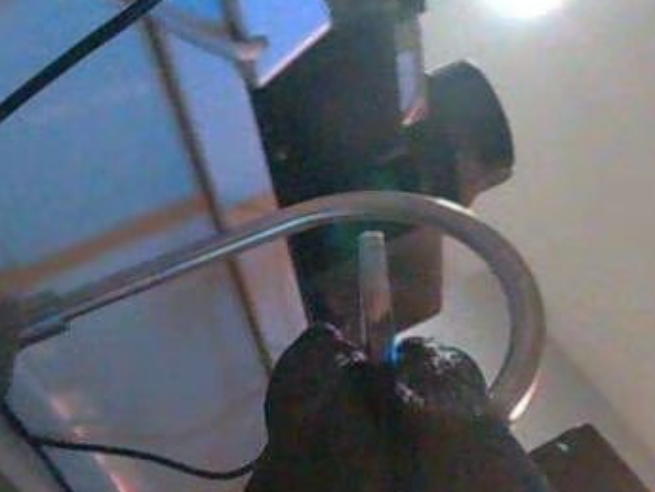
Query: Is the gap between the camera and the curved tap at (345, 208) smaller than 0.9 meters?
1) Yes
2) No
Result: 1
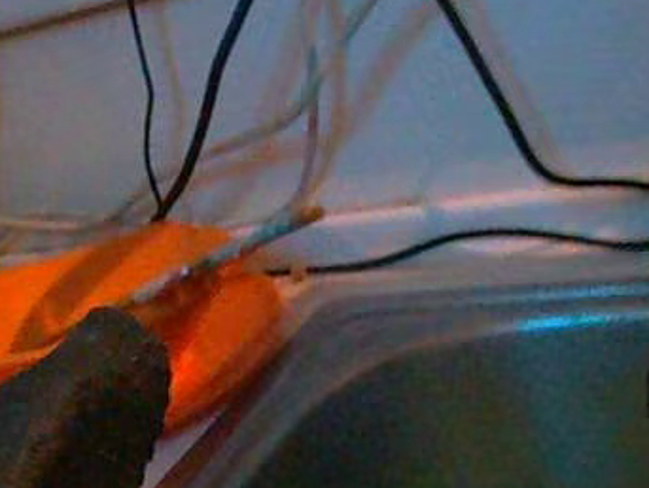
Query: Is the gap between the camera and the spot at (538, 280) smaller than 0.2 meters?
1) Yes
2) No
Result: 2
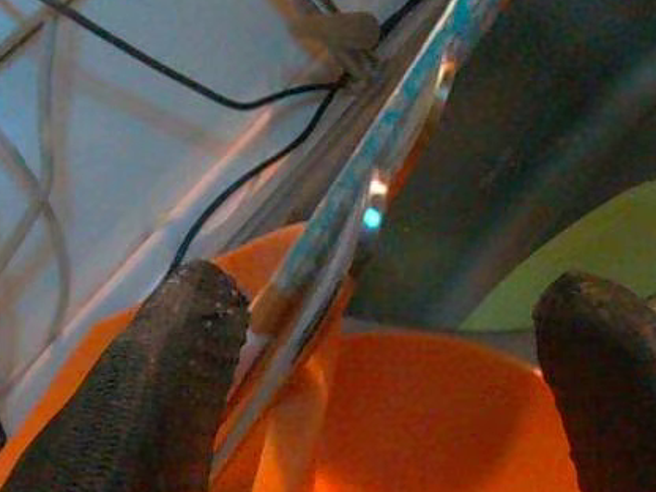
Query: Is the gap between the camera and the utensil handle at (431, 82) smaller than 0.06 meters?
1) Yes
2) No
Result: 2
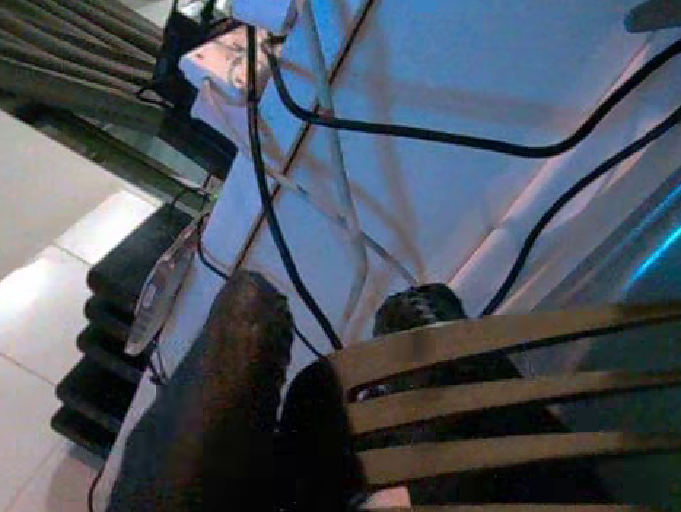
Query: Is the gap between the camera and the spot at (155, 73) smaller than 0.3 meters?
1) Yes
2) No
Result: 2
